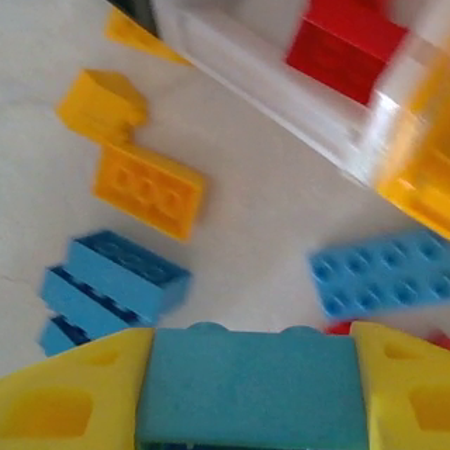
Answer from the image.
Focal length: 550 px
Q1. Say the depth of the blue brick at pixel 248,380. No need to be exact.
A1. 3 in

